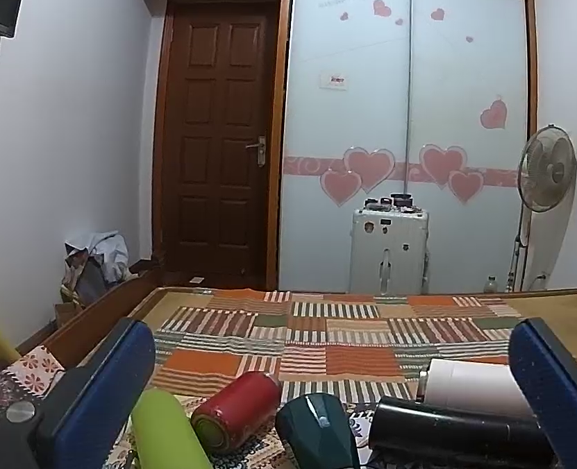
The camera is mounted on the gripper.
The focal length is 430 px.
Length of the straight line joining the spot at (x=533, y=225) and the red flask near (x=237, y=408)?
219.2 cm
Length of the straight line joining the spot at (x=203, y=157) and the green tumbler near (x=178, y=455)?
275.1 cm
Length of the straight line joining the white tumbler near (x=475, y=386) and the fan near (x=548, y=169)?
175.0 cm
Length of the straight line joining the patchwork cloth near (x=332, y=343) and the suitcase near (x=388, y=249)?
94.0 cm
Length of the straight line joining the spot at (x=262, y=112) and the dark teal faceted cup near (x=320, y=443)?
270.8 cm
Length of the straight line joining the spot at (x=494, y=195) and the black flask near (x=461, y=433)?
223.2 cm
